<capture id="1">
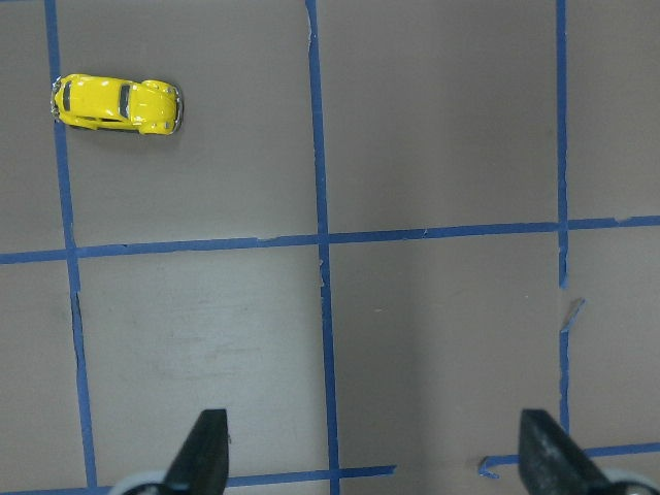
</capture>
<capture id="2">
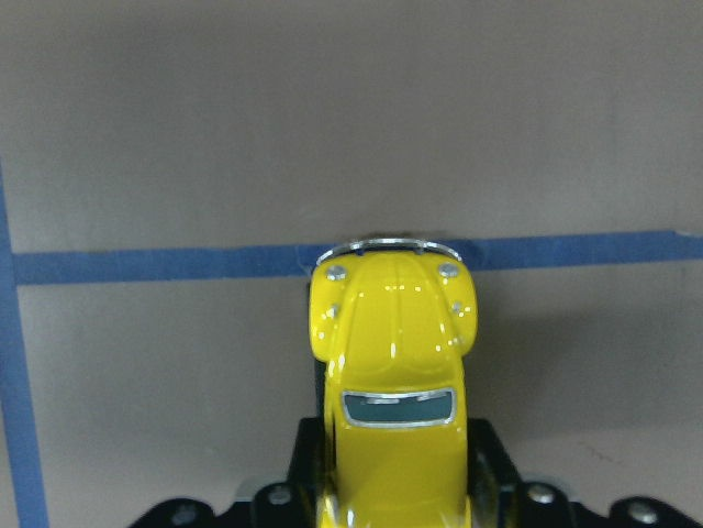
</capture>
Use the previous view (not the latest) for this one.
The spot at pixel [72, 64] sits forty-five centimetres from the camera.
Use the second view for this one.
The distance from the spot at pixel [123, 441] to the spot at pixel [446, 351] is eleven centimetres.
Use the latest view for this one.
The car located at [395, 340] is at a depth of fourteen centimetres.
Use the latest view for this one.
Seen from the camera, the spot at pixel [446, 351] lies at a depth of fourteen centimetres.
